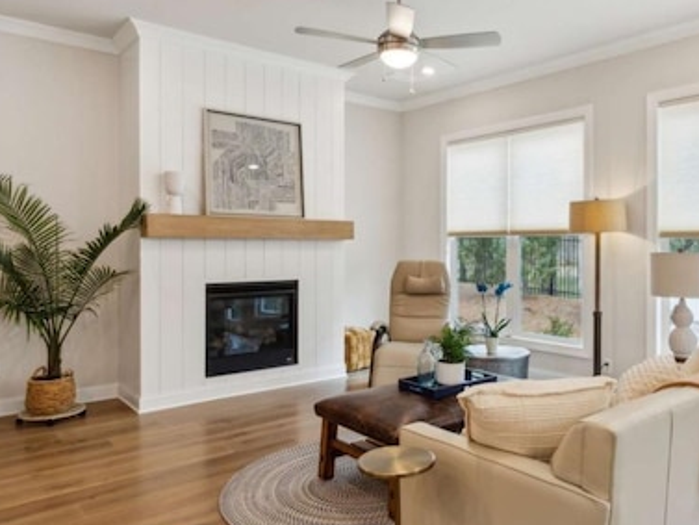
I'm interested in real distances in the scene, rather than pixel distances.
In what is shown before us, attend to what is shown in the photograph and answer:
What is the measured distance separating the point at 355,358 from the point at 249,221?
1.74 meters

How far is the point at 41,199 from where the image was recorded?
15.8 feet

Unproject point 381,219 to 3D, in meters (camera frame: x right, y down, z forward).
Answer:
(0.38, -0.49, 6.59)

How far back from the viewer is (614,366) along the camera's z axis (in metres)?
4.41

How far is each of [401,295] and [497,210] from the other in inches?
56.7

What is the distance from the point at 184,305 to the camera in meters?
4.82

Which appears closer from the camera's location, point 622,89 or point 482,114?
point 622,89

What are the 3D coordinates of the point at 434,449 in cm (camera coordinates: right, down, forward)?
(29, 63, 193)

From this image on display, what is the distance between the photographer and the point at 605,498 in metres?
1.42

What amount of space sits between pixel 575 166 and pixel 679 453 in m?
3.61

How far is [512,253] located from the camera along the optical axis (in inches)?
213

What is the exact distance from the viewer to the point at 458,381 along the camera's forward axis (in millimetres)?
3133

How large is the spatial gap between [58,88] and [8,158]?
0.66 meters

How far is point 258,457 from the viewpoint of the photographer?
3.55 m

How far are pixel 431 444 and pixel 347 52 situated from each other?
13.0ft

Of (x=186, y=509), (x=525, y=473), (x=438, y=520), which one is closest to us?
(x=525, y=473)

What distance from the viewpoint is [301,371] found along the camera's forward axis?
5348 mm

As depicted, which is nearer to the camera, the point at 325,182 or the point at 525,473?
the point at 525,473

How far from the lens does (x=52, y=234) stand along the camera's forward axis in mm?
4660

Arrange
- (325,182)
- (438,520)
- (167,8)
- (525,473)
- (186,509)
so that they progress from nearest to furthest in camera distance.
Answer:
1. (525,473)
2. (438,520)
3. (186,509)
4. (167,8)
5. (325,182)

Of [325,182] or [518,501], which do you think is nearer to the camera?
[518,501]

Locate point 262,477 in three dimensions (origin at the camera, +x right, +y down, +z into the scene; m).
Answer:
(-0.45, 1.15, 3.21)

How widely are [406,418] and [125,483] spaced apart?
62.9 inches
